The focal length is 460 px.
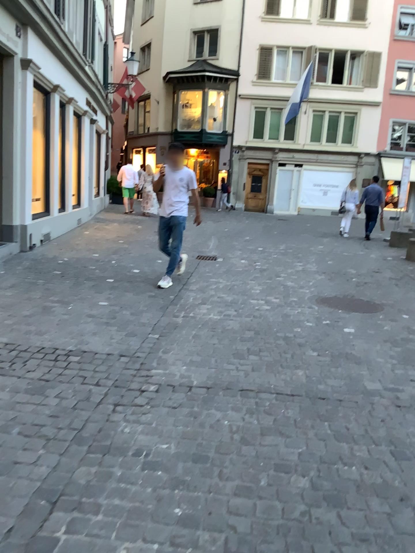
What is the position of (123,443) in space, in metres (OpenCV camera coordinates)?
(-0.42, 0.86, 2.29)

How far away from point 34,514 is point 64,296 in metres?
3.17

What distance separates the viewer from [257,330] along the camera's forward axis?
4133 mm

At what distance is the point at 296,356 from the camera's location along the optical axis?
3551 mm

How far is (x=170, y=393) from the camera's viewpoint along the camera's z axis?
2.86 m

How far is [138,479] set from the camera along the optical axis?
202 cm

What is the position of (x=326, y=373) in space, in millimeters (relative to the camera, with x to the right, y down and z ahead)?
(844, 729, 3248)

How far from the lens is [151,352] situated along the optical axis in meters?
3.52

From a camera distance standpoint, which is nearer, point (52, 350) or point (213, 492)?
point (213, 492)

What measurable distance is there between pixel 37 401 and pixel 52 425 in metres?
0.28

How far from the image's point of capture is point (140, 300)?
4.89 meters

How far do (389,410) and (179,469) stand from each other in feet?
4.51

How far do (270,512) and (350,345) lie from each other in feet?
7.36

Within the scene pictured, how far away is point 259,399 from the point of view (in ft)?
9.21

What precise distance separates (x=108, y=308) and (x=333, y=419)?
257cm

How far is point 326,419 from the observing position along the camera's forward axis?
8.56ft

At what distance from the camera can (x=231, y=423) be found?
2516 mm

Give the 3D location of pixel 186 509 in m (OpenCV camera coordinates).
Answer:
(-0.08, 0.96, 1.84)

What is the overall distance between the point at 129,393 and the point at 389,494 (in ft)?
5.02
